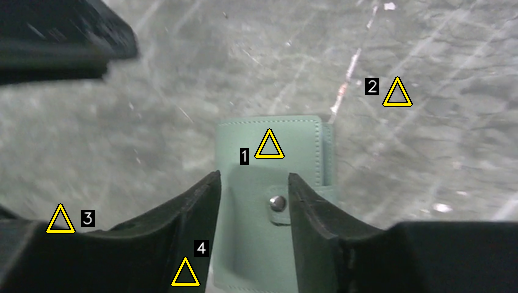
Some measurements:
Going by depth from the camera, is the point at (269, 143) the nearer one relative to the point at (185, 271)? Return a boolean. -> false
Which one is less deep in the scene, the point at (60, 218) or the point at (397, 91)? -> Looking at the point at (60, 218) and the point at (397, 91), what sits nearer the lens is the point at (397, 91).
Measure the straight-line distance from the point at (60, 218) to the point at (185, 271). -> The point at (60, 218) and the point at (185, 271) sit about 18.6 cm from each other.
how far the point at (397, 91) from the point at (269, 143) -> The vector from the point at (397, 91) to the point at (269, 143) has a length of 9.7 cm.
